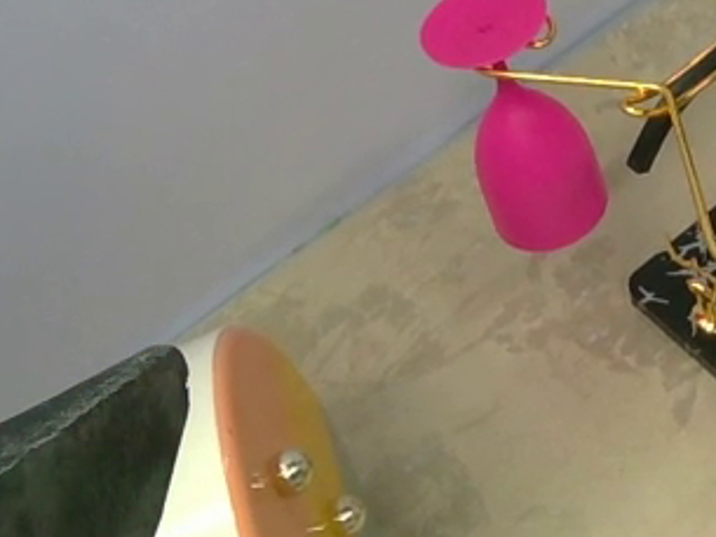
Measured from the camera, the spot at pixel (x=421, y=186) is 82 centimeters away.
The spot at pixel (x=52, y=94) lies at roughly 64 centimeters from the camera.
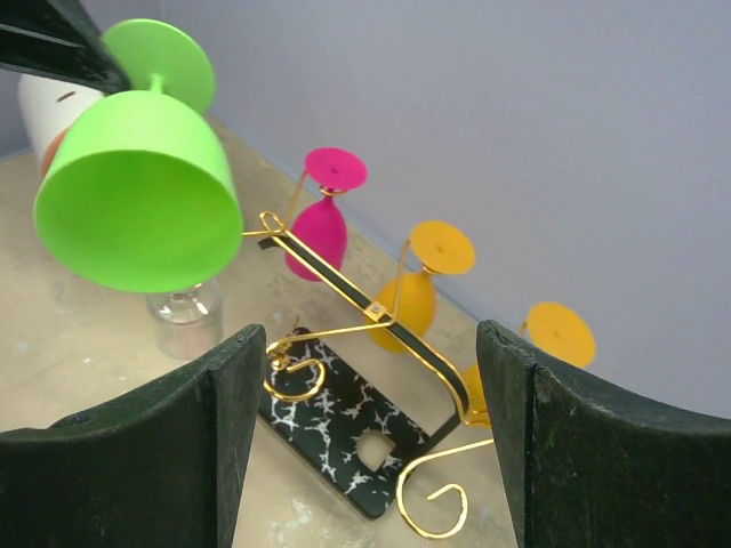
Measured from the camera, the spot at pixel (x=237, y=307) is 70 centimeters away.
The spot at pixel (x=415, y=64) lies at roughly 64 centimeters from the camera.
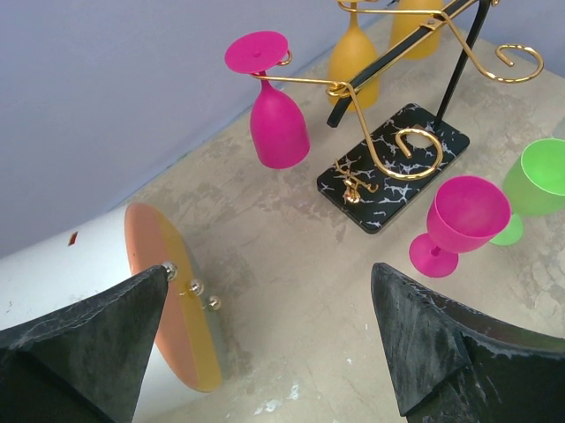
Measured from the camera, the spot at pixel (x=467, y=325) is 8 centimeters away.
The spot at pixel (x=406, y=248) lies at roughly 55 centimeters from the camera.
